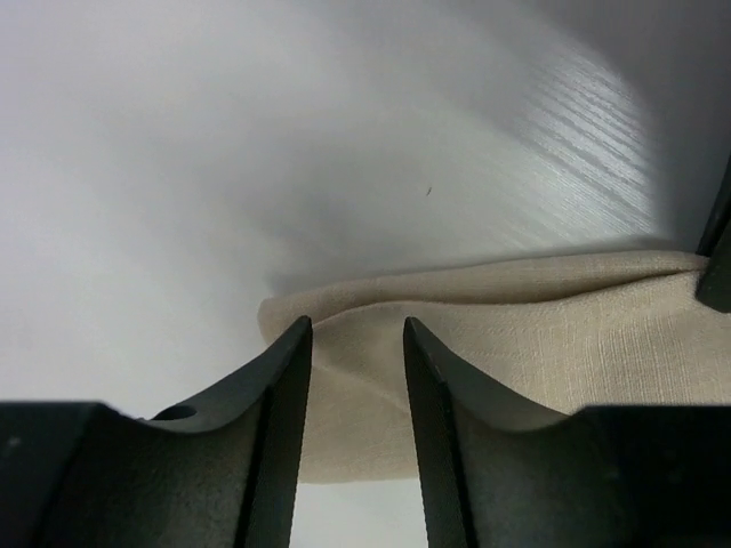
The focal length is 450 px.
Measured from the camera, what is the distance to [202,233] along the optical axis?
184 mm

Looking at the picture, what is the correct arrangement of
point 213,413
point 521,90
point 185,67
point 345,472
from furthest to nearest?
point 345,472 > point 185,67 > point 521,90 > point 213,413

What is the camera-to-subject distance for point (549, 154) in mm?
138

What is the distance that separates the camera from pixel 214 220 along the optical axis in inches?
7.08

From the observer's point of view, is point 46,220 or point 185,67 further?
point 46,220

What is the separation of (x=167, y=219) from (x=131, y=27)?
0.071 meters

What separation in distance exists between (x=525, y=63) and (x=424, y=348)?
0.088 meters

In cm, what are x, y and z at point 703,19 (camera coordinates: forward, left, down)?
(11.6, -8.8, -6.7)

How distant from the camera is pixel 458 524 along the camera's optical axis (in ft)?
0.241

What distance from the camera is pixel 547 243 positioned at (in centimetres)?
14.9

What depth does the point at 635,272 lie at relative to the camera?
13.9cm

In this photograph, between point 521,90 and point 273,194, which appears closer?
point 521,90

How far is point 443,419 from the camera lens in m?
0.085

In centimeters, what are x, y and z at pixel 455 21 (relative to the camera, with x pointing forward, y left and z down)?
(13.1, -2.6, -7.5)

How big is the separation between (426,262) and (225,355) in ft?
0.345

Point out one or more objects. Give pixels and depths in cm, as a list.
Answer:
- napkin [548,331]: 15.0 cm
- table [230,171]: 17.0 cm

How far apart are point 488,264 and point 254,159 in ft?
0.306

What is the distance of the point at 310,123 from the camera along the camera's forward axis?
0.155 m
